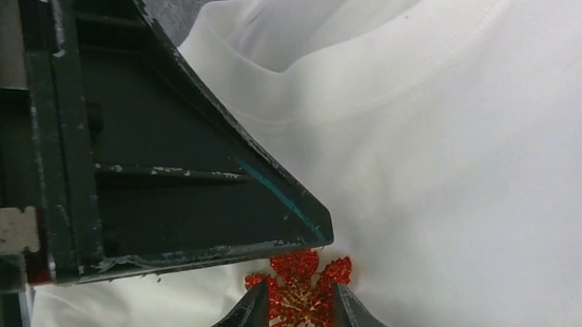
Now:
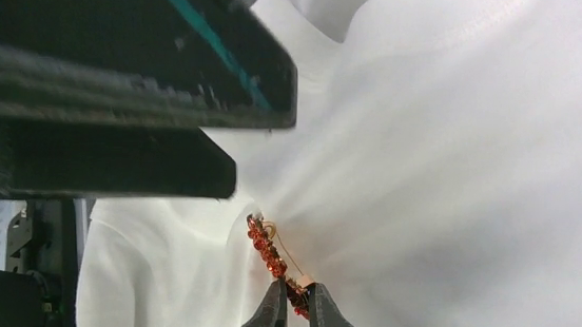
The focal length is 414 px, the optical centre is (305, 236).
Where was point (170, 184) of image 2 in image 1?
moved
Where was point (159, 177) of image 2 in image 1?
moved
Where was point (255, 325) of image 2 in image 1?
on the gripper
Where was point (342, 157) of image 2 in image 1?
hidden
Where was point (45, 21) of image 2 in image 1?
moved
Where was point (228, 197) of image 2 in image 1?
moved
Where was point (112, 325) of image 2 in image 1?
out of view
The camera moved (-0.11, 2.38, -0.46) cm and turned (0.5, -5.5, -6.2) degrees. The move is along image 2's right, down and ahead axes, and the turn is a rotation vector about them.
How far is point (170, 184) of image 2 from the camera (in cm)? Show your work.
In image 1: it moved, so can't triangulate
Depth: about 13.6 cm
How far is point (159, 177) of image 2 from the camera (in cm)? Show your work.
In image 1: it moved, so can't triangulate
Depth: about 13.5 cm
